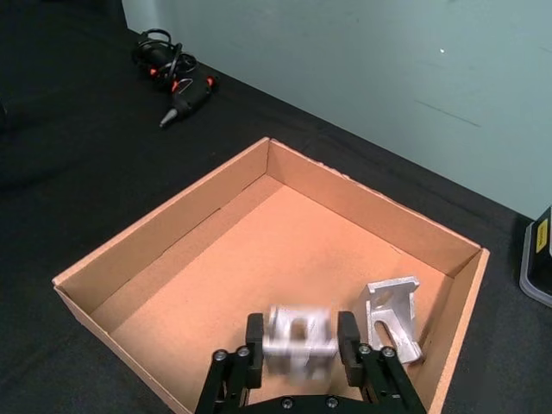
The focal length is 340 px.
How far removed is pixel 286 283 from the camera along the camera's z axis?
0.812ft

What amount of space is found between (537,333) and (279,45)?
26.63 inches

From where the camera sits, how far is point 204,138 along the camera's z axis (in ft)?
1.196

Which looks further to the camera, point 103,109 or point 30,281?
point 103,109

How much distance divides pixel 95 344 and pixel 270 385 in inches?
4.21

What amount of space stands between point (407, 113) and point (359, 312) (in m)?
0.516

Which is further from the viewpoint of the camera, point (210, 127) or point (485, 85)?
point (485, 85)

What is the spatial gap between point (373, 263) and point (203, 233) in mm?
138

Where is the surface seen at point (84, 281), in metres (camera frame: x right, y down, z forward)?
(-0.113, 0.043, 0.199)

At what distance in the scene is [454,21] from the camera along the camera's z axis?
0.512 m

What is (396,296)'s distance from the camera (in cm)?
21.9

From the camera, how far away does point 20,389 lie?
0.181m

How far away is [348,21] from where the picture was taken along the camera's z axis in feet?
1.994

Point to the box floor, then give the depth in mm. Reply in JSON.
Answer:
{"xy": [285, 250], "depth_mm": 269}

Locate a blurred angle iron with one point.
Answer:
(300, 335)

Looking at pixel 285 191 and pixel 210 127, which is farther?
pixel 210 127

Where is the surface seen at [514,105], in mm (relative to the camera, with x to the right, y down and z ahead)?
(370, -158, 520)

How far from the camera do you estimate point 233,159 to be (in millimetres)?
280

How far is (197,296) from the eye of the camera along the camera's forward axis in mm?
232
